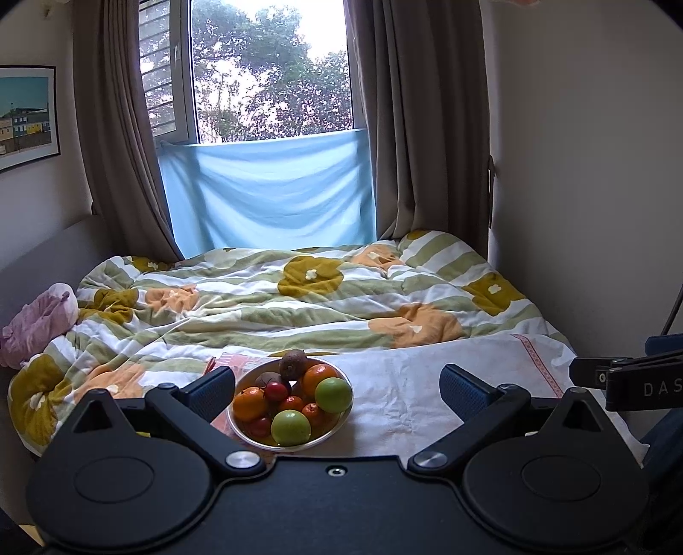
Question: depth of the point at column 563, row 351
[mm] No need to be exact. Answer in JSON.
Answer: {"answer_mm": 498}

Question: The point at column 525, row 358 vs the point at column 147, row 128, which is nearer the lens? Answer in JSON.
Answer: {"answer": "point at column 525, row 358"}

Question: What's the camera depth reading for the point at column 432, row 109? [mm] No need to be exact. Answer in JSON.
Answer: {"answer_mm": 1218}

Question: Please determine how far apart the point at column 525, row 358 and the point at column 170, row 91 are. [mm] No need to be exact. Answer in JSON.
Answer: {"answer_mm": 1968}

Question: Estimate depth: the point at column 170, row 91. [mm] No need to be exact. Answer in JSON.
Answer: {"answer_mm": 1321}

